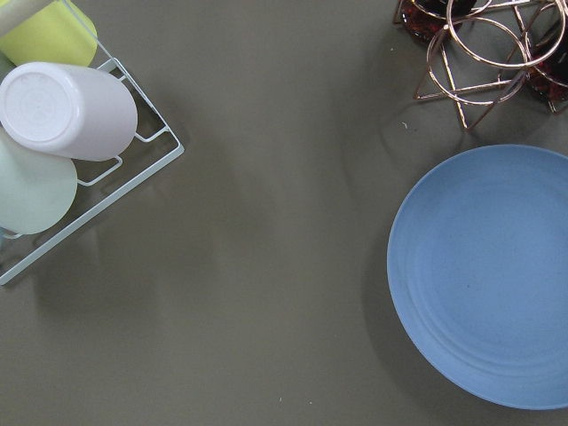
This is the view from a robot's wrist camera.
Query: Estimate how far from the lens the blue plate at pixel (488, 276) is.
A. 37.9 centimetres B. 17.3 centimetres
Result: A.
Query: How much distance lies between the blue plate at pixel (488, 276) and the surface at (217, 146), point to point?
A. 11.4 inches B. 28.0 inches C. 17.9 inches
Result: A.
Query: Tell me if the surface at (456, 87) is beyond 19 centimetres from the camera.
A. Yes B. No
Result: A.
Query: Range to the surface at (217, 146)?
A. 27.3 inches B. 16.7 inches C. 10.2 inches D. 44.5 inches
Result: B.
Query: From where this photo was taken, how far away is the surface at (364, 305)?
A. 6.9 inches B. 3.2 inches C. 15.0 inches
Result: C.
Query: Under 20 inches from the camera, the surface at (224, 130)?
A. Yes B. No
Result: A.
